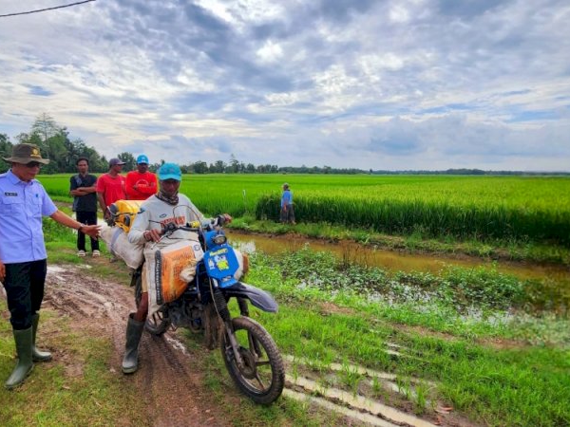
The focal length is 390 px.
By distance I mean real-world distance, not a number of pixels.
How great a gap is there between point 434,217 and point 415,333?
8.37 meters

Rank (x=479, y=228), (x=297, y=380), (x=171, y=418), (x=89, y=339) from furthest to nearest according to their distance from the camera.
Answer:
(x=479, y=228) > (x=89, y=339) > (x=297, y=380) > (x=171, y=418)

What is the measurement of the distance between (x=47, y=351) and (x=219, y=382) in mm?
1780

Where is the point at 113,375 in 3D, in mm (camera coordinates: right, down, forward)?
(-1472, 1389, 3225)

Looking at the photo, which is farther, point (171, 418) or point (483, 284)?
point (483, 284)

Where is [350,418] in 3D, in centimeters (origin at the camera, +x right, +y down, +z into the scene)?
(46, 147, 282)

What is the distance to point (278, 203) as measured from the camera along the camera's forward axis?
49.3 feet

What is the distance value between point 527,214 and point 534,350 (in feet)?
25.6

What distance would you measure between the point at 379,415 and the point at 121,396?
196 centimetres

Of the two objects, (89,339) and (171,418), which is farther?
(89,339)

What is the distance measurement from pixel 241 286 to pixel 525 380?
8.16ft

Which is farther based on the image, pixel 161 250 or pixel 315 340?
pixel 315 340

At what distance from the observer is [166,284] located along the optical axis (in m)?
3.00

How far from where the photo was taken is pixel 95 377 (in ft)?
10.4

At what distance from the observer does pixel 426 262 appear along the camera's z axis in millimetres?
10060

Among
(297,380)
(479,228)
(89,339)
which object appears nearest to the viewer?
(297,380)

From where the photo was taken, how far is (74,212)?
7334 mm

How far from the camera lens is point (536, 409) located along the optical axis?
9.81ft

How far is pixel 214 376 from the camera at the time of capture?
327 cm

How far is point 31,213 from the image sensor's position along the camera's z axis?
318 centimetres

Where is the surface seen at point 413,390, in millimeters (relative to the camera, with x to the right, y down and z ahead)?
(1030, 1431, 3226)

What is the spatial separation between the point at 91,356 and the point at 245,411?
167 cm

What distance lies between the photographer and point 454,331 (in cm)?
470
